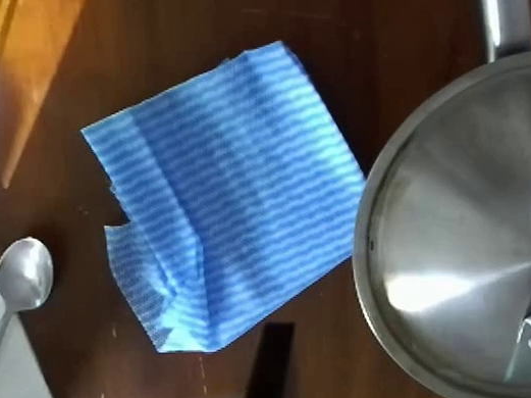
Q1. Q: distance between the blue cloth near [237, 201] and the silver lid near [456, 232]?
a: 299 mm
b: 136 mm
c: 657 mm
d: 62 mm
A1. b: 136 mm

Q2. how wide the blue cloth near [237, 201] is?
a: 160 mm
b: 78 mm
A2. a: 160 mm

Q3. How far off is the silver lid near [456, 232] from whoever took this picture?
a: 374 mm
b: 775 mm
c: 1116 mm
d: 539 mm
A3. a: 374 mm

